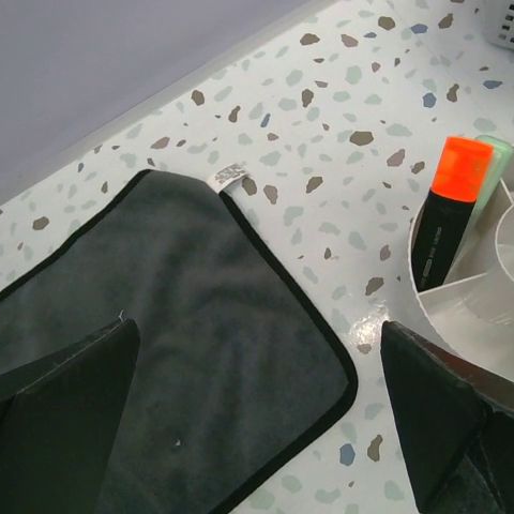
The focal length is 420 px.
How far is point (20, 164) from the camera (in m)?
0.448
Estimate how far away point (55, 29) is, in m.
0.349
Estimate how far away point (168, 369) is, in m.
0.357
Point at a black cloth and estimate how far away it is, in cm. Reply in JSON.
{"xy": [244, 375], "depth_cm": 34.4}
